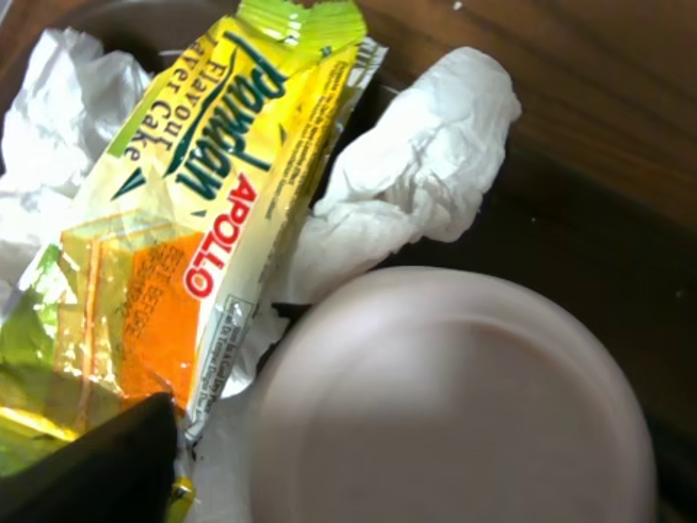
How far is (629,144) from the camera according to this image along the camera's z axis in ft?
0.514

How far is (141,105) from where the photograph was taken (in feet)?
0.406

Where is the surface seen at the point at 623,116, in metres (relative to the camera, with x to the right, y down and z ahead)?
(0.096, -0.051, 0.158)

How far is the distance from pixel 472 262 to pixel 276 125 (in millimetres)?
74

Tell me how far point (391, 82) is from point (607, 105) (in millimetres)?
76

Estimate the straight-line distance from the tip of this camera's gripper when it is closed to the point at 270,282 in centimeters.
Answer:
4.6

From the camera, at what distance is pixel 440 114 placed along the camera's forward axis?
0.419ft

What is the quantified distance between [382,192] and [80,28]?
0.128m

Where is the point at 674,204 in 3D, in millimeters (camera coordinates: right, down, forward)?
(111, -19, 153)

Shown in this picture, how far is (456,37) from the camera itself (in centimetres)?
16.5

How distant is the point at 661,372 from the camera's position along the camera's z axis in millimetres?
143

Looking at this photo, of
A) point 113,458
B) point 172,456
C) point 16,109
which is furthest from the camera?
point 16,109

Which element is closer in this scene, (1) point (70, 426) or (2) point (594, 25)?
(1) point (70, 426)

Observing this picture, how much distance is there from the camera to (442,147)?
127 millimetres

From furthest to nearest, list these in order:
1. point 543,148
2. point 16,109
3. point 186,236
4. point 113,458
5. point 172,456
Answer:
point 543,148 > point 16,109 > point 186,236 > point 172,456 > point 113,458

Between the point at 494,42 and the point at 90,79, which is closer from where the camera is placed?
the point at 90,79

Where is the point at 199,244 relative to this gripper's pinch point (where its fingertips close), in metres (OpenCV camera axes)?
(-0.041, -0.038, 0.021)

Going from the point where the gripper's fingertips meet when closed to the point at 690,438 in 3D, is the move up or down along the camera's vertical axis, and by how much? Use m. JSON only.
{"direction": "down", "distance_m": 0.021}

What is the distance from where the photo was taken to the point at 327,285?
0.124m

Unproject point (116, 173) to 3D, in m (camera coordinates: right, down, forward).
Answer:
(-0.057, -0.022, 0.118)

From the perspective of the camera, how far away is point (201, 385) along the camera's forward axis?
111mm

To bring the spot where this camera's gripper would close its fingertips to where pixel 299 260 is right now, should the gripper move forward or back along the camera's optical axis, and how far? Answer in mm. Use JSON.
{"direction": "forward", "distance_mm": 27}

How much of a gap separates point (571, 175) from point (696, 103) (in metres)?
0.054

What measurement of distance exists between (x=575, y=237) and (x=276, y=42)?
0.110m

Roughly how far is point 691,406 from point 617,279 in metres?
0.045

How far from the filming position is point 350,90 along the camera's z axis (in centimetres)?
12.6

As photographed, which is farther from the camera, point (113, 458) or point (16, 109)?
point (16, 109)
